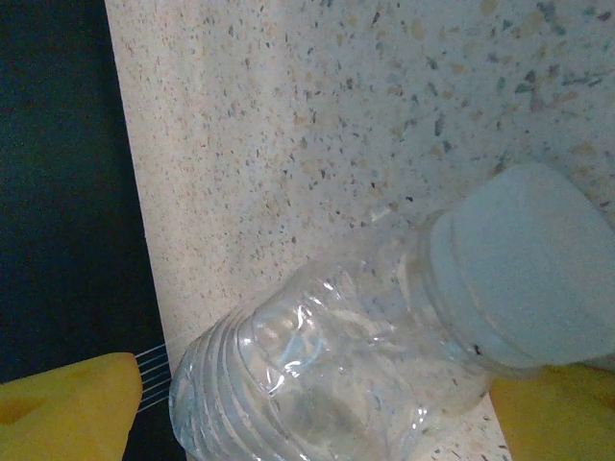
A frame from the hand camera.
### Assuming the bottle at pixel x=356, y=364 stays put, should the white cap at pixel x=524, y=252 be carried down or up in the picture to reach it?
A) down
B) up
A

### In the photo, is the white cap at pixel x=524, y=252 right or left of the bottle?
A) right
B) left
A

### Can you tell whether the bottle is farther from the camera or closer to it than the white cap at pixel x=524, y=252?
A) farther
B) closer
A

